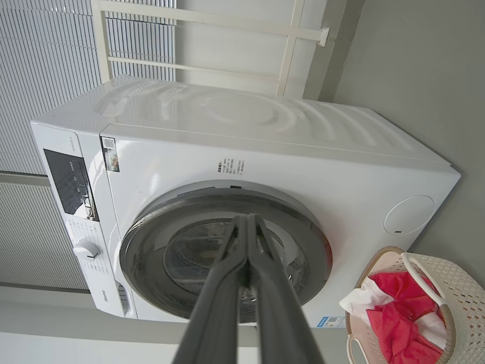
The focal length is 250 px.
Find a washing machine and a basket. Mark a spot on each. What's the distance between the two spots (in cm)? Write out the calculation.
Washing machine: pixel (173, 155), depth ≈ 45.7 cm
Basket: pixel (472, 314), depth ≈ 37.5 cm
Difference in the image plane ≈ 55.7 cm
Depth difference = 45.7 - 37.5 = 8.2 cm
Straight-line distance = sqrt(difference in the image plane^2 + depth difference^2) = sqrt(55.7^2 + 8.2^2) = 56.3 cm
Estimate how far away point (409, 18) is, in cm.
69.7
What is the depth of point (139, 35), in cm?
105.4
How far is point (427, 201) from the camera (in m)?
0.511
